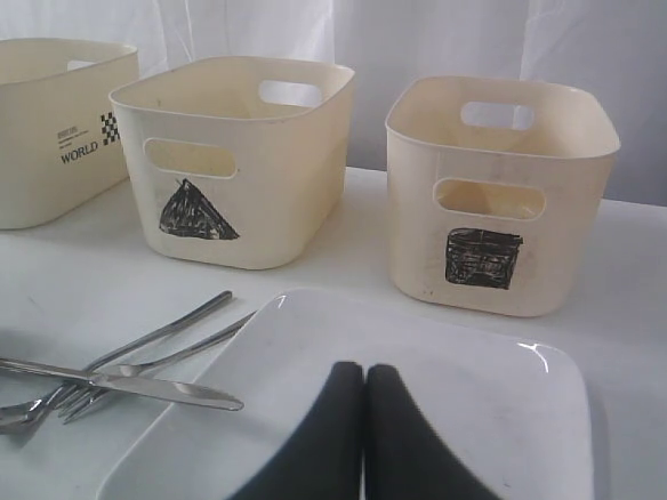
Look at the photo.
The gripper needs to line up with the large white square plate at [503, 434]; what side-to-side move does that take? 3.4 in right
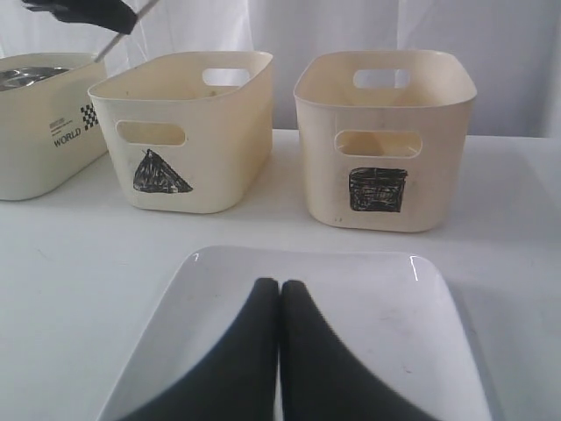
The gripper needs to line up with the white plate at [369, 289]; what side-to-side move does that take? 3.2 in right
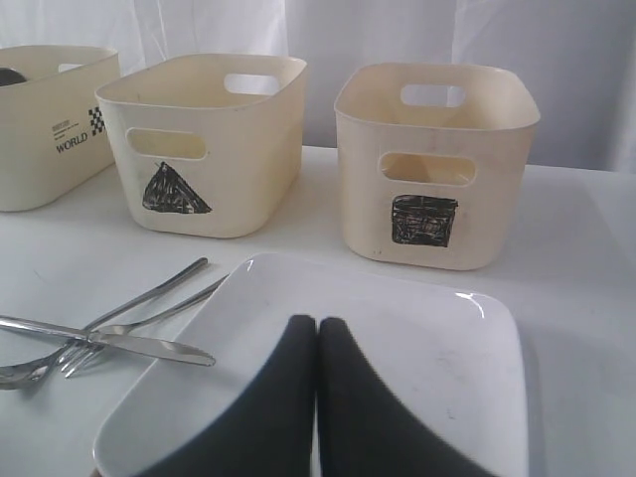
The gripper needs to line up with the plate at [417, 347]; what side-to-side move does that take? 3.1 in right
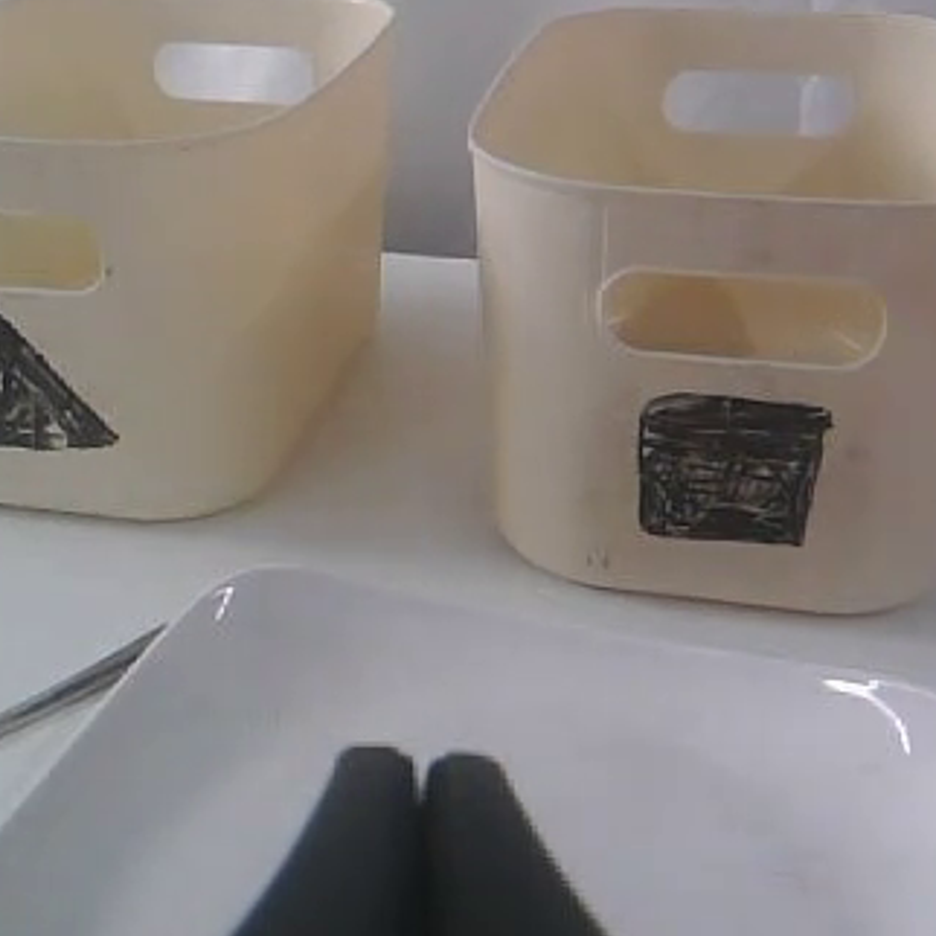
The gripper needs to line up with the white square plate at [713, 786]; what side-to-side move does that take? 3.2 in right
